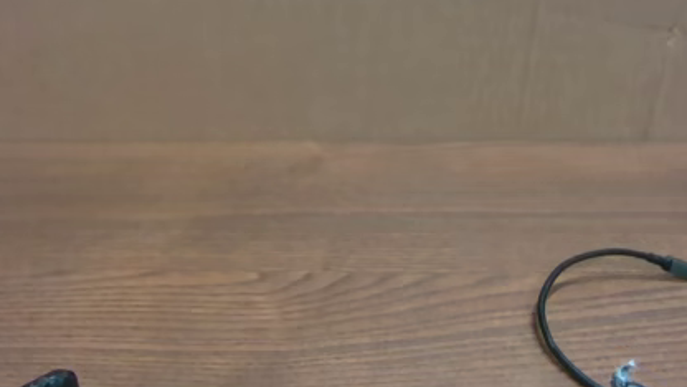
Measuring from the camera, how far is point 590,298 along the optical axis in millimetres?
368

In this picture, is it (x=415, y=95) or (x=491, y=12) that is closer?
(x=491, y=12)

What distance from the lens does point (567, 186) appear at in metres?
0.515

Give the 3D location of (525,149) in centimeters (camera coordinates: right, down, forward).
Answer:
(20.2, -4.8, 59.2)

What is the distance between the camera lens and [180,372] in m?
0.319

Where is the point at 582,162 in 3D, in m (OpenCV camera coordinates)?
(0.250, -0.032, 0.559)

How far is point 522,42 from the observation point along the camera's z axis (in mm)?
568

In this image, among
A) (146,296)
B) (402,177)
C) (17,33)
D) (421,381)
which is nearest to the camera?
(421,381)

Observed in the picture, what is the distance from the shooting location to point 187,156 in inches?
23.51

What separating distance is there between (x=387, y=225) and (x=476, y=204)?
9.0 centimetres

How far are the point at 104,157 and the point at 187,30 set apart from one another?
0.167 metres

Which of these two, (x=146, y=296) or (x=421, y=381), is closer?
(x=421, y=381)

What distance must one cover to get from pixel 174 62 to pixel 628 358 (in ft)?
1.686

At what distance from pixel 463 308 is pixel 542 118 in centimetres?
32.4

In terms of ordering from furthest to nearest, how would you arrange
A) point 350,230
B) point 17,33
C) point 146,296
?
point 17,33, point 350,230, point 146,296

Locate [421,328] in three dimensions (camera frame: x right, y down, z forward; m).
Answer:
(0.051, 0.088, 0.348)

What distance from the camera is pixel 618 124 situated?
60.3 cm

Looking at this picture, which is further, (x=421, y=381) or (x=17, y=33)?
(x=17, y=33)

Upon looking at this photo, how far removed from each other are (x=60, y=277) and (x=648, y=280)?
43.8 centimetres

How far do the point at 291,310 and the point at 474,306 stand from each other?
0.126 m

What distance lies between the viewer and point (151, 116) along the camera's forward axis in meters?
0.625

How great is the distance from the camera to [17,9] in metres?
0.578

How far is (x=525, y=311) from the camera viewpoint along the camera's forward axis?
35.8cm
